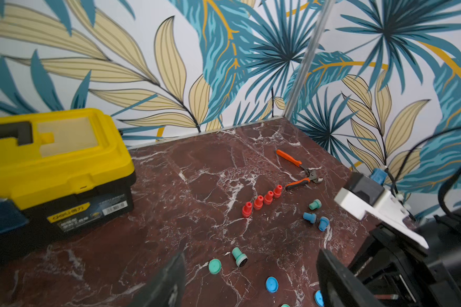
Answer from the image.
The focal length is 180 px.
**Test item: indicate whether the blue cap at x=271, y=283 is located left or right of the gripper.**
right

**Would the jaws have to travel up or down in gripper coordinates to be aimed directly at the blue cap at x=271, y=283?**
down

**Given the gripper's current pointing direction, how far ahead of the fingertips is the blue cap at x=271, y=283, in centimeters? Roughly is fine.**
16

